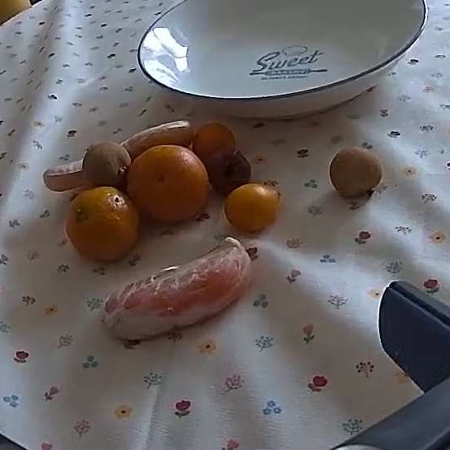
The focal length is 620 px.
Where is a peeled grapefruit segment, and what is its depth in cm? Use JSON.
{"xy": [178, 291], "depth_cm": 27.0}
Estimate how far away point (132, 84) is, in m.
0.486
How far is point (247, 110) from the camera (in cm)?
36.8
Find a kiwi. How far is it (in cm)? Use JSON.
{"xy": [106, 164], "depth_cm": 33.2}
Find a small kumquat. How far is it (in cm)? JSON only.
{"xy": [252, 207], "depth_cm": 30.9}
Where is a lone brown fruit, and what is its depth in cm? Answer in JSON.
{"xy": [355, 170], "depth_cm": 30.9}
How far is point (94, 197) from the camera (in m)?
0.314
